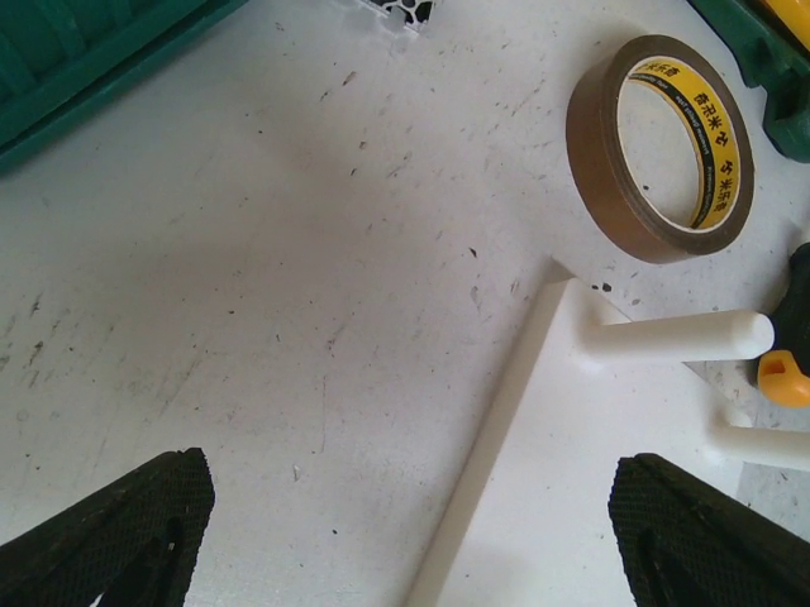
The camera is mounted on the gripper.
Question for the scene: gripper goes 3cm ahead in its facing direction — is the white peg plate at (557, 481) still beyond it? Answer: yes
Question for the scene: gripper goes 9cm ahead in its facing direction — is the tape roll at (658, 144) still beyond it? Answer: yes
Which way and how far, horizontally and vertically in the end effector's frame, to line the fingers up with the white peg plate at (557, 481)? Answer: right by 4.8cm, then down by 5.4cm
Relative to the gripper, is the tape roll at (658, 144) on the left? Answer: no
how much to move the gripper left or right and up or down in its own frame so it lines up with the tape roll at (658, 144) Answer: right by 11.6cm, then up by 4.1cm
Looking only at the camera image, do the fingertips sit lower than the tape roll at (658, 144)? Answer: yes
